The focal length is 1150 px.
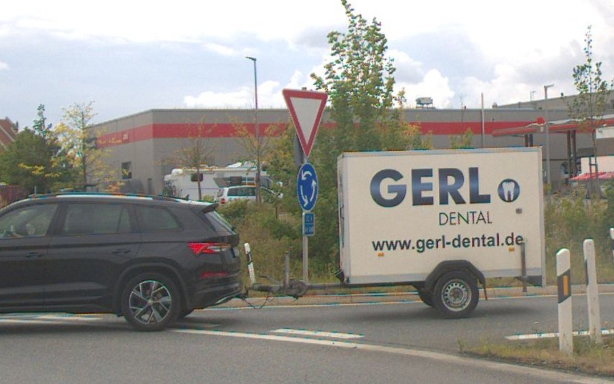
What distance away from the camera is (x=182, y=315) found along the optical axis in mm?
14664

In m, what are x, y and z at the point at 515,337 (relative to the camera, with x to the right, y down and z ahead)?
(2.19, 1.47, 12.03)

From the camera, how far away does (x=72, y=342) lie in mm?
13682

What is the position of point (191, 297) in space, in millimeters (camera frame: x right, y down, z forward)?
(-1410, 1245, 14556)

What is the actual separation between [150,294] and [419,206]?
11.5ft

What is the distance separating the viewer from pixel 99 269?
14.6 meters

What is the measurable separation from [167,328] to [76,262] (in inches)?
52.7

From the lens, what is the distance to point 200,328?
14.7 metres

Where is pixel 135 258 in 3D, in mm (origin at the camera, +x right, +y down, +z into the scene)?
(-2100, 780, 14674)

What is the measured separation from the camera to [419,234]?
14.8 meters

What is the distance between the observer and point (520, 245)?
582 inches

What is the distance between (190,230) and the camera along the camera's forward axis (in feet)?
48.3

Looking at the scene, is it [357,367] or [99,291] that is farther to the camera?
[99,291]

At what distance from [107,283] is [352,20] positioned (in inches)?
790

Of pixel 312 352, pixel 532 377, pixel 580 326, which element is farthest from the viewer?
pixel 580 326

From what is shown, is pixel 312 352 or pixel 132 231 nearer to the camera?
pixel 312 352

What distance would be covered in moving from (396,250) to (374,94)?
1866 centimetres

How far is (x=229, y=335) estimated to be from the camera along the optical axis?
543 inches

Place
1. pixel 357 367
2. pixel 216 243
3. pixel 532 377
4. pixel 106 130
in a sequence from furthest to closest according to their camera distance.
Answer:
pixel 106 130 > pixel 216 243 > pixel 357 367 > pixel 532 377

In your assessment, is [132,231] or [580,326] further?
[132,231]

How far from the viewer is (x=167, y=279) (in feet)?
47.9

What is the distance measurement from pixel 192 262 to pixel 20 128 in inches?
2517

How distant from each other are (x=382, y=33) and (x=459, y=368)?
23.6 m
